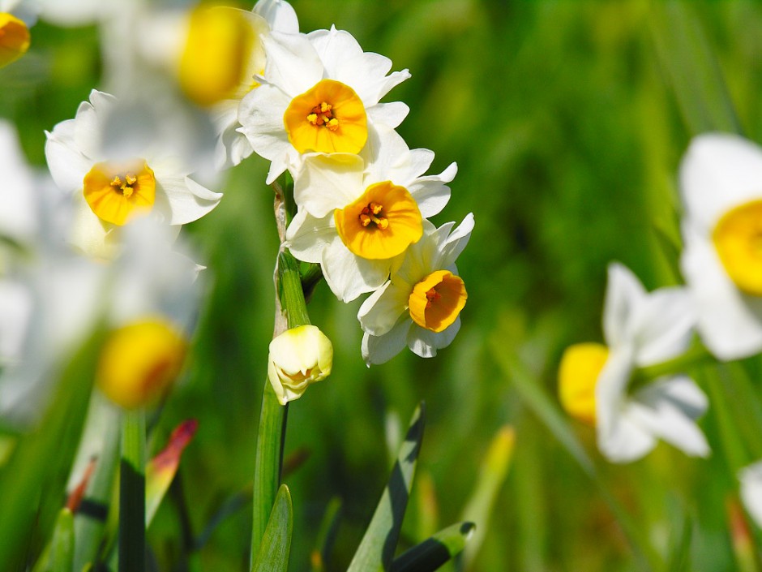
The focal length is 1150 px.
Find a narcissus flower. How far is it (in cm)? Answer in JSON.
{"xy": [618, 363], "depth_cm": 21.7}
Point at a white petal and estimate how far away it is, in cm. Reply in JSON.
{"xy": [621, 304], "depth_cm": 22.8}
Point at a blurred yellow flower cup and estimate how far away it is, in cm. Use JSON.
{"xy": [140, 362], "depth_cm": 15.6}
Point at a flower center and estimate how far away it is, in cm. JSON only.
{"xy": [217, 54], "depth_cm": 15.7}
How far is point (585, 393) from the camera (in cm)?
21.9
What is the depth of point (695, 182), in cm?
19.4
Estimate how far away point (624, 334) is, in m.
0.224
